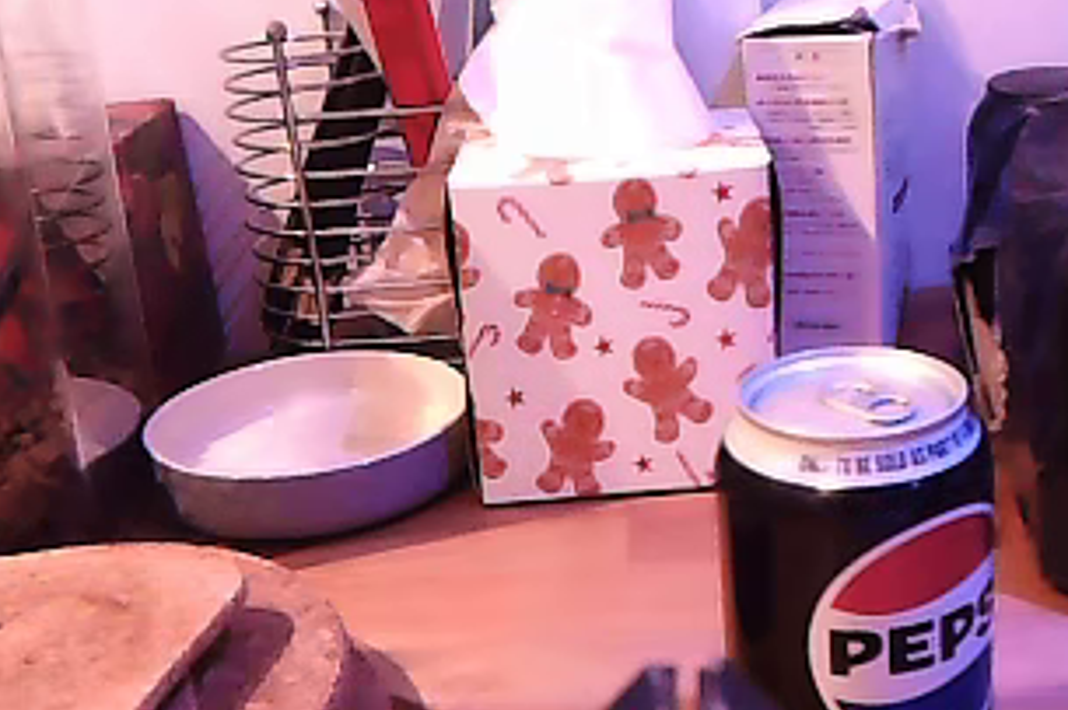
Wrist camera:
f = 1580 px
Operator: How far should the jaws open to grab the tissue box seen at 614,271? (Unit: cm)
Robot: 10.6 cm
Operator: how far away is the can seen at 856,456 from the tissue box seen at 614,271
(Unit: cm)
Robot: 22.0 cm
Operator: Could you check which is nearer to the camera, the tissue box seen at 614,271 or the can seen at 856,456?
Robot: The can
